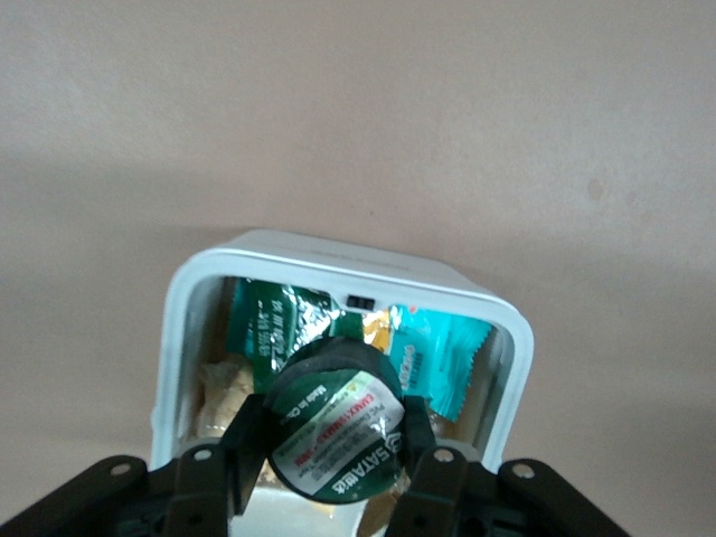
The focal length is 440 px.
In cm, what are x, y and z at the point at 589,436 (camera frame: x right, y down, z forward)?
(17.3, 12.5, 32.7)

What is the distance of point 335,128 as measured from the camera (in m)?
0.270

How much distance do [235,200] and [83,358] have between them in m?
0.153

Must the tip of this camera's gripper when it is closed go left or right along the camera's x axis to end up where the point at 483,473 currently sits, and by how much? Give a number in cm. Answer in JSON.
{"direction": "right", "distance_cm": 4.3}

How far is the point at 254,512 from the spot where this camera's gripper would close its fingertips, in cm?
7.4

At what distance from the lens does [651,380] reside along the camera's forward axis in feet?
1.049

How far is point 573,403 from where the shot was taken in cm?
32.0

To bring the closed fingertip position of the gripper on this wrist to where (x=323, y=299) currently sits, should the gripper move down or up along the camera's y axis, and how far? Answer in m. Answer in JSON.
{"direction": "up", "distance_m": 0.051}

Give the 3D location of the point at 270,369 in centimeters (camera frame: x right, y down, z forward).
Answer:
(-4.0, 4.3, 19.2)

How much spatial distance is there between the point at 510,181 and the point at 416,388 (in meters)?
0.162

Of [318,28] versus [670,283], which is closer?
[318,28]

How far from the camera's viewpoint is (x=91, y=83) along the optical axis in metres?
0.258

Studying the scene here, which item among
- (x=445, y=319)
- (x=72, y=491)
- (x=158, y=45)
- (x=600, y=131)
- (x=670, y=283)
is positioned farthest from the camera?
(x=670, y=283)

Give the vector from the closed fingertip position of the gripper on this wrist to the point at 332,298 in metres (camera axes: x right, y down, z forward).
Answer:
(-0.002, -0.052, 0.020)

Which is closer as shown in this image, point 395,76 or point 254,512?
point 254,512

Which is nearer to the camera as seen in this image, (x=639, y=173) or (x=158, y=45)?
(x=158, y=45)

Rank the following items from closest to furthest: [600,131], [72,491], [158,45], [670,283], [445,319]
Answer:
[72,491]
[445,319]
[158,45]
[600,131]
[670,283]

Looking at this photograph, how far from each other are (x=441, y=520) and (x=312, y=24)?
265 mm

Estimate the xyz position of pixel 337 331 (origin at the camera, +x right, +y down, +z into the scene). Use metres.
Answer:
(-0.010, 0.025, 0.187)

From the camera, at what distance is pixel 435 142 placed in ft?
0.901

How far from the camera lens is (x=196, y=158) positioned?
270mm

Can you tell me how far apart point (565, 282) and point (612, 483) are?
0.568 ft

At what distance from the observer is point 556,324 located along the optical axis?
0.306m

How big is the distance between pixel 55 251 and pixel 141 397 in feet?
0.373

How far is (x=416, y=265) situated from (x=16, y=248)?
0.256 meters

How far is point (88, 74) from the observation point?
0.842 feet

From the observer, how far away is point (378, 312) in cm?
18.4
